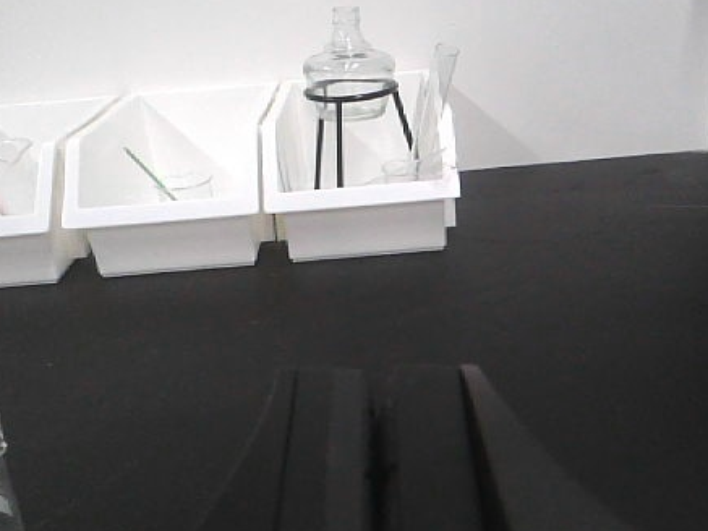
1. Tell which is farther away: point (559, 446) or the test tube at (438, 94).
The test tube at (438, 94).
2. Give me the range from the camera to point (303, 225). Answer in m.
Roughly 0.643 m.
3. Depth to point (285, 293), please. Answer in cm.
Roughly 60.9 cm.
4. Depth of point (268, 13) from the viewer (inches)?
Roughly 31.1 in.
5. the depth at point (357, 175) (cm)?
Roughly 80.3 cm.
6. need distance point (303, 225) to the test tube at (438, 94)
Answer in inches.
Roughly 5.9 in.
